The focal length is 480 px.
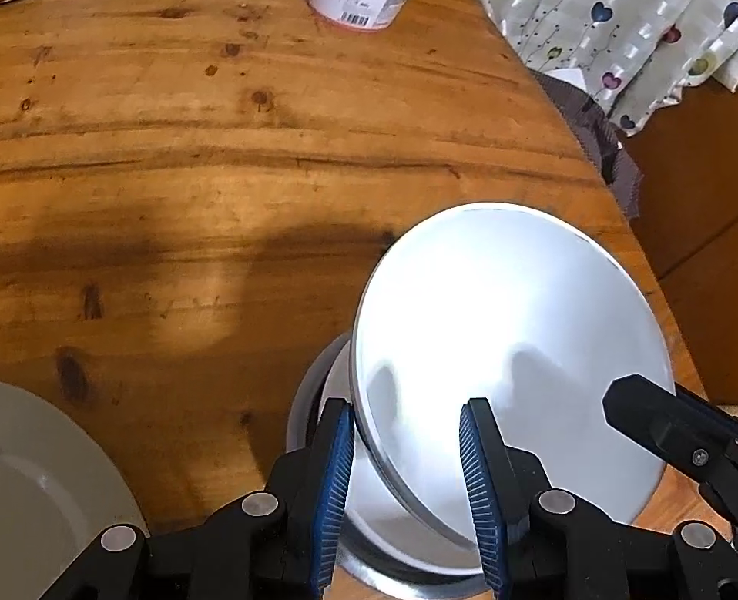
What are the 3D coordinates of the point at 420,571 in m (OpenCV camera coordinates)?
(0.018, 0.107, 0.163)

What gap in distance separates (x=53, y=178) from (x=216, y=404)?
167mm

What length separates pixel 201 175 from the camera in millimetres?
263

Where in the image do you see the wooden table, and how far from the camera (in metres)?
(136, 123), 0.265 metres

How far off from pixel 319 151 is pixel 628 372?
0.234 metres

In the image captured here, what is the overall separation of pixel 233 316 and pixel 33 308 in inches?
4.21

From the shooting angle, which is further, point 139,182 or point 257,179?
point 257,179

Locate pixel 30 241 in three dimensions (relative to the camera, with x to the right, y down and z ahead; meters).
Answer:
(-0.184, -0.030, 0.207)

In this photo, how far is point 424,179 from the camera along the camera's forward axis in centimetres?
32.4

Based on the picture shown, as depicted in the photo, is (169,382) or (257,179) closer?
(169,382)

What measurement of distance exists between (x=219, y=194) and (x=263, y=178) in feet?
0.102

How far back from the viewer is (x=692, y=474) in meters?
0.107

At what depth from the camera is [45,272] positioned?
0.204m

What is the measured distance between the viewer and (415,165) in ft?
1.079

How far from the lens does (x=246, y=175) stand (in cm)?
27.4

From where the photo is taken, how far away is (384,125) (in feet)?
1.115

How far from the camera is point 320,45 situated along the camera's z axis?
367 mm

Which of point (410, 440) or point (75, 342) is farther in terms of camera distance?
point (75, 342)
